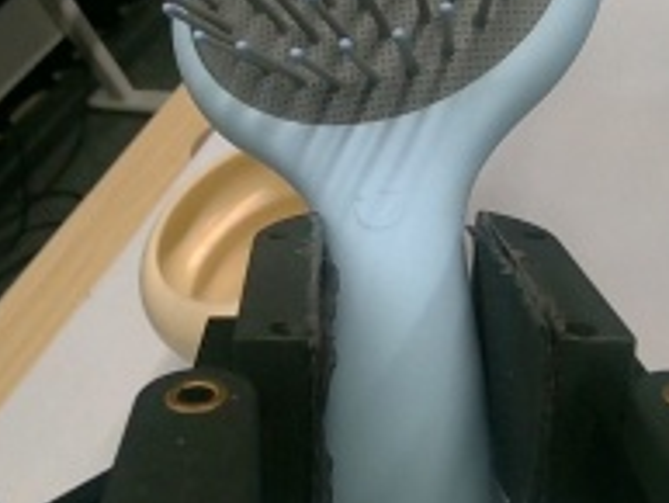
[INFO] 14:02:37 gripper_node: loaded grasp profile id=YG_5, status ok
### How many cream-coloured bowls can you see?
There is one cream-coloured bowl.

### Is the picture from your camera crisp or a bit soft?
The picture is a bit soft, with little fine detail.

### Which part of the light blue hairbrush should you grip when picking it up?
The handle, away from the bristles.

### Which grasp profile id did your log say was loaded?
YG_5

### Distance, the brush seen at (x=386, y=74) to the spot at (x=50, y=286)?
The distance from the brush seen at (x=386, y=74) to the spot at (x=50, y=286) is 43.0 centimeters.

